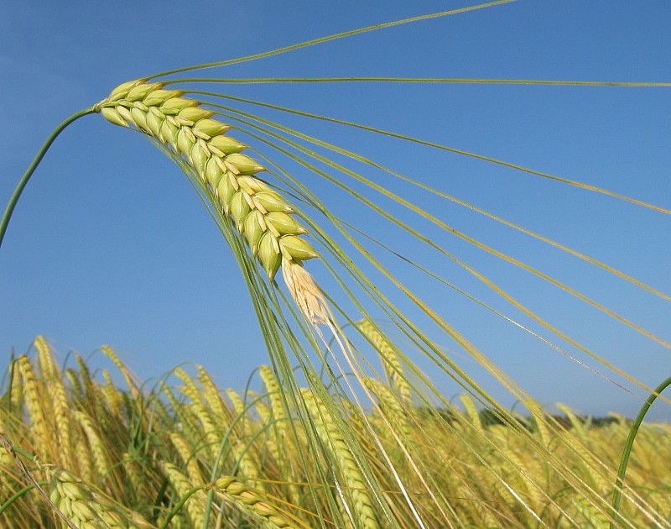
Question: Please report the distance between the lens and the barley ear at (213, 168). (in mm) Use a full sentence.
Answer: The distance between the camera and the barley ear at (213, 168) comes out to 305 millimeters.

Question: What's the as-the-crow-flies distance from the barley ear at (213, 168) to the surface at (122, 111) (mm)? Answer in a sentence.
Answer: The real-world distance between the barley ear at (213, 168) and the surface at (122, 111) is approximately 57 millimeters.

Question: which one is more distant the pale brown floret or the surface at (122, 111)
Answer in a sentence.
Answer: As for the pale brown floret and the surface at (122, 111), the farther away is the surface at (122, 111).

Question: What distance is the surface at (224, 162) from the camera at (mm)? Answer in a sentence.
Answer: Seen from the camera, the surface at (224, 162) lies at a depth of 305 millimeters.

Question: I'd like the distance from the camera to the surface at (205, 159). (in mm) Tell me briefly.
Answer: The surface at (205, 159) sits 308 millimeters from the camera.

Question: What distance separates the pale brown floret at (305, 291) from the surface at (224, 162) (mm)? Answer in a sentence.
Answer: The surface at (224, 162) lies at a distance from the pale brown floret at (305, 291) of about 56 millimeters.

